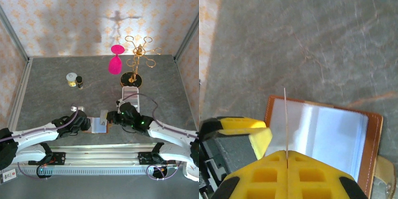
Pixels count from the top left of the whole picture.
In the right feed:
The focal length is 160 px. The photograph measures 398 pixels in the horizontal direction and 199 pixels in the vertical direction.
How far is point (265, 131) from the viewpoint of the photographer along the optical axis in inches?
7.84

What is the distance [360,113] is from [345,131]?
2.6cm

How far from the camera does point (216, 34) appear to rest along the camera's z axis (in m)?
0.55

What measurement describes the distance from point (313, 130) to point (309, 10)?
0.19 metres

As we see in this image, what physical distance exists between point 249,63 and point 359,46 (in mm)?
252

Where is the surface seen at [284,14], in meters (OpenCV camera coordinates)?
(-0.027, -0.163, 0.304)

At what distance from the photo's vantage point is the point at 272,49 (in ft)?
1.03

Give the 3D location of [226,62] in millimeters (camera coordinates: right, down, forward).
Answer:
(-208, -106, 455)

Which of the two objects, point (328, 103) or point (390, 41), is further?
point (328, 103)

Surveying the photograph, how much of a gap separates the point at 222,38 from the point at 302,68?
38.2cm

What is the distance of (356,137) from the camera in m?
0.18

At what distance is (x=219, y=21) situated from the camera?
1.782ft

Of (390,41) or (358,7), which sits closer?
(390,41)

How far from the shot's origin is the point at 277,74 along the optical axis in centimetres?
29.5

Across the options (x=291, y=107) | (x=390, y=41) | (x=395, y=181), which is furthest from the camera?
(x=291, y=107)

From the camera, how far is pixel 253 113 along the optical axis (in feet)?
1.08

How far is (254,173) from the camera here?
68mm

